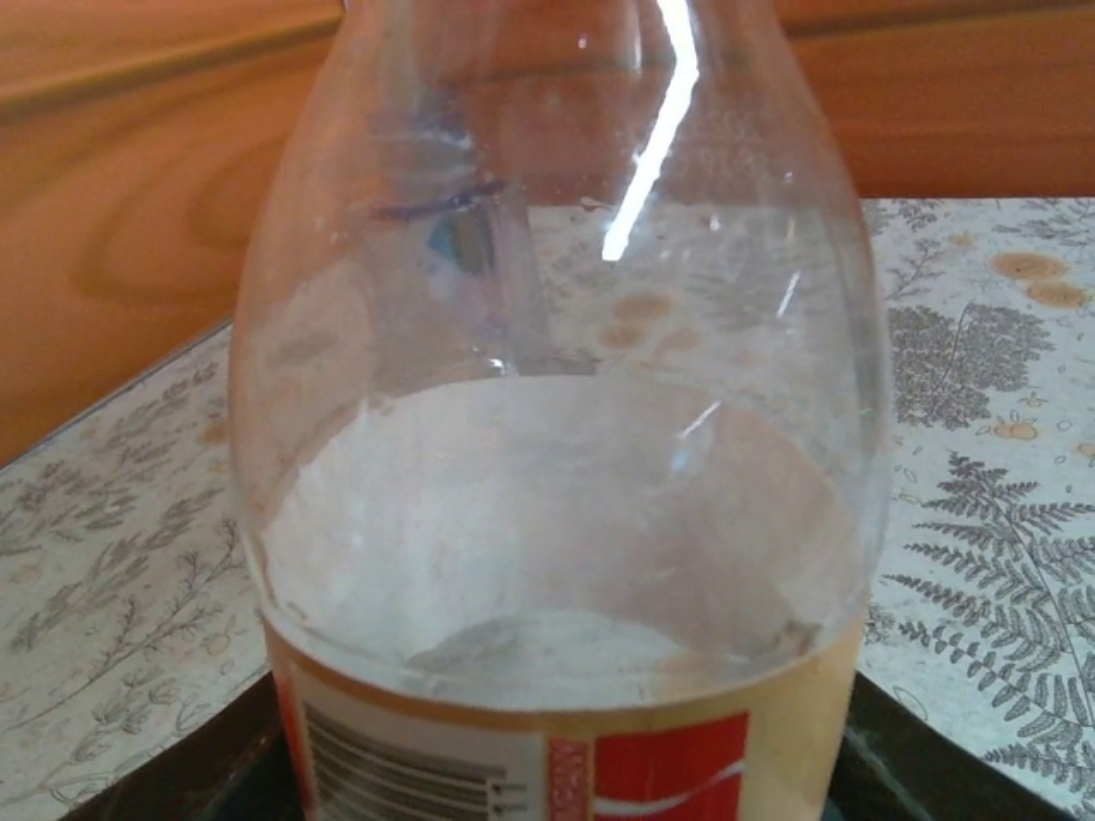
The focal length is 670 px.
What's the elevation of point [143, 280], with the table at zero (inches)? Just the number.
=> 2
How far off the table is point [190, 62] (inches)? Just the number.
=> 7
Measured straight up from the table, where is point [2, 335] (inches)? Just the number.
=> 2
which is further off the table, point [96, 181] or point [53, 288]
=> point [96, 181]
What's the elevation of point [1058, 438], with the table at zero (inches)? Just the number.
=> 0
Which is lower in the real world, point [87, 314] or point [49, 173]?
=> point [87, 314]
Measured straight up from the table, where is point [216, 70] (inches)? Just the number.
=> 7
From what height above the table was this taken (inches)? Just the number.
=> 8
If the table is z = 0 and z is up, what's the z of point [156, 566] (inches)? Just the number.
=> 0
